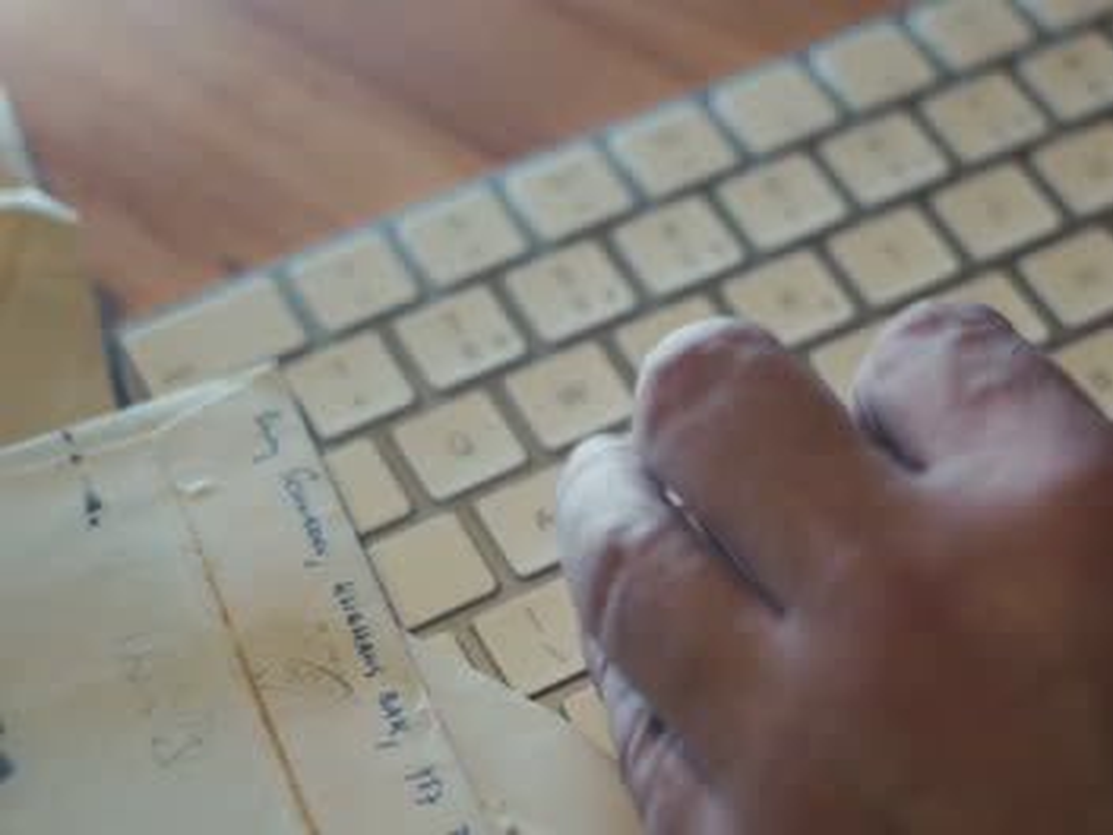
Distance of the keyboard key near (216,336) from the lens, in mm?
Approximately 325 mm.
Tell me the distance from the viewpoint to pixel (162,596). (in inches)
11.3 in from the camera.
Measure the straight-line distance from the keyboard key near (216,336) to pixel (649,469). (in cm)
The distance is about 8.0 cm.
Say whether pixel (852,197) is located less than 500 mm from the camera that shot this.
yes
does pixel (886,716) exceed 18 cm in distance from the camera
yes
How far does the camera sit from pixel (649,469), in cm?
Around 28.0 cm.
